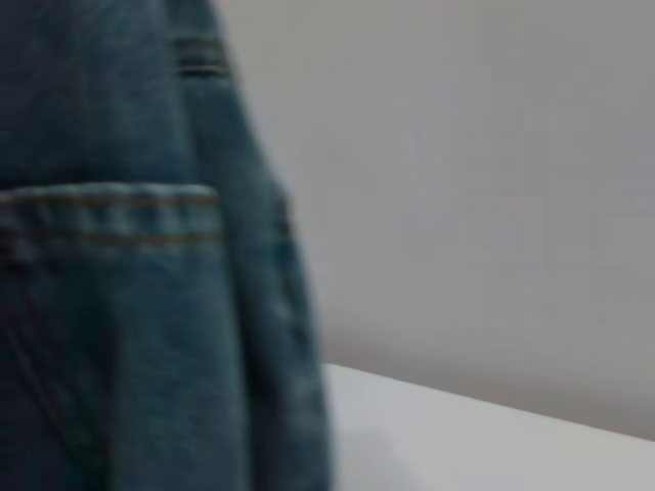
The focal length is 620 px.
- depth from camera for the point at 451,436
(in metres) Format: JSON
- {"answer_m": 0.347}
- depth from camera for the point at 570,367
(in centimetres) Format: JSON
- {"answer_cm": 36.3}
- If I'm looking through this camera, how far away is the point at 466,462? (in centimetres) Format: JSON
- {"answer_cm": 32.3}
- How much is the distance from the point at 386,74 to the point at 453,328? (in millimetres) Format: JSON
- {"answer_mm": 164}
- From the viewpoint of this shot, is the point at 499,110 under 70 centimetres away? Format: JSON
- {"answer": true}
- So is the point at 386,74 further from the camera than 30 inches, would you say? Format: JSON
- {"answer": false}
